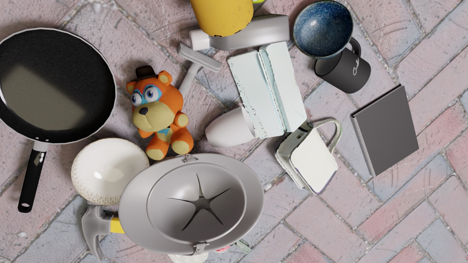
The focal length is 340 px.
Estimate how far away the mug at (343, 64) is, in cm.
71.3
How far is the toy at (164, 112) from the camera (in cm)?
62.6
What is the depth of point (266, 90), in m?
0.670
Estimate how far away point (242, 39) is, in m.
0.595
